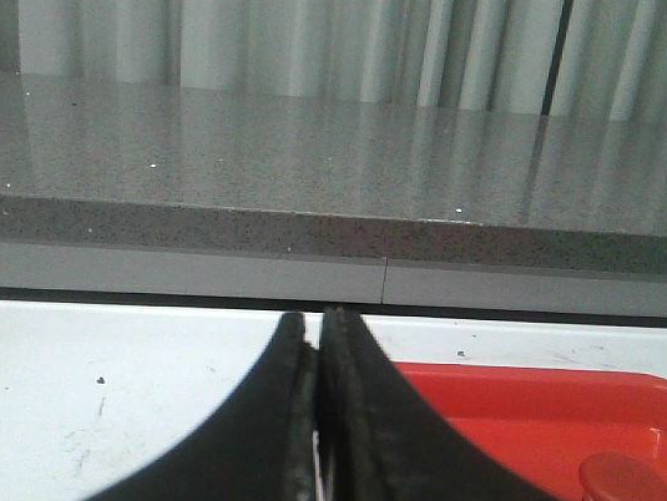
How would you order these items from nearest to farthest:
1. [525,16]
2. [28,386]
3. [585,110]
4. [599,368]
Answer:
[28,386] → [599,368] → [525,16] → [585,110]

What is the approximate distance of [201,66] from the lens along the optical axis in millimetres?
1009

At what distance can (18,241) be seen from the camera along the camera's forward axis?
1.697 ft

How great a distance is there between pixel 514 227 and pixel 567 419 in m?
0.170

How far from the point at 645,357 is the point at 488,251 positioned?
16.1 cm

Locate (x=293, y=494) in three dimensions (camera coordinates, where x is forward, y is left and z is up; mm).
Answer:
(65, 4, -25)

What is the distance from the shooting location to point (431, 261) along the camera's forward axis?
1.806 ft

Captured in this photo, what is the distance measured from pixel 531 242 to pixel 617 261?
0.083m

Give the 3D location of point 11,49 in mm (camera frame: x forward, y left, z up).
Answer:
(990, 530, 332)

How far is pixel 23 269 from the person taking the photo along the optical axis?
1.743 ft

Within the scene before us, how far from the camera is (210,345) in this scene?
0.493 metres

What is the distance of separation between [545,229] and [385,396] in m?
0.490

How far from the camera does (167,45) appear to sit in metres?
1.005

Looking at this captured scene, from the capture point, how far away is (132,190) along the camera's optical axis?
1.749 feet

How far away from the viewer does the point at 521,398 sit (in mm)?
434

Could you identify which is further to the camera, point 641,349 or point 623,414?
point 641,349

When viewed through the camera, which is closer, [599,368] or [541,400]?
[541,400]

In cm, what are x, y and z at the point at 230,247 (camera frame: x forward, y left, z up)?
(52.9, 9.0, 0.3)

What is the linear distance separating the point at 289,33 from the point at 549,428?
2.397ft

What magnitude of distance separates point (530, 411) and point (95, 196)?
1.244 feet

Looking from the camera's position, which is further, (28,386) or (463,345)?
(463,345)

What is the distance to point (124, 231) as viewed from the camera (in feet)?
1.696

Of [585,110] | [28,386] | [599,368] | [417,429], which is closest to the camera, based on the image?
[417,429]
